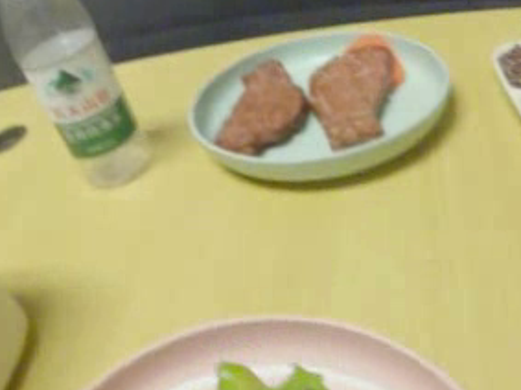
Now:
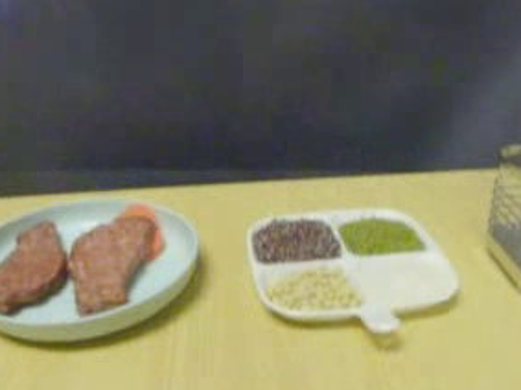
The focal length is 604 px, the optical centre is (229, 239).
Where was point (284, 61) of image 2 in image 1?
out of view
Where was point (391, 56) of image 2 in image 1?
out of view
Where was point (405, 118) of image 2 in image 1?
out of view
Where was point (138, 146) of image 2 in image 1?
out of view
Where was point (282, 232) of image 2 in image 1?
out of view
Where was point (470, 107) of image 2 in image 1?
out of view
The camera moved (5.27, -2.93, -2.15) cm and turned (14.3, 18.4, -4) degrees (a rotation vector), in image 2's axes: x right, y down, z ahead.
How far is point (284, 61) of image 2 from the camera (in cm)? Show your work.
Match in image 1: out of view, so can't triangulate
Depth by eye ≈ 69.9 cm
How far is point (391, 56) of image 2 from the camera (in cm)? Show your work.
Match in image 1: out of view, so can't triangulate
Depth by eye ≈ 69.1 cm
